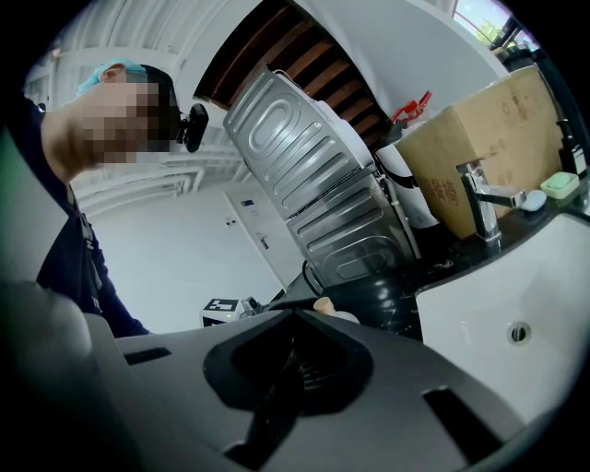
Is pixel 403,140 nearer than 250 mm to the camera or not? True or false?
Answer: False
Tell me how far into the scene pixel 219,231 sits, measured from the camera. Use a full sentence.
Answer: Along the camera's viewing axis, pixel 219,231 is 1933 mm out.
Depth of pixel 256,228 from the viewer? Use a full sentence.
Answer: Looking through the camera, pixel 256,228 is about 2442 mm away.
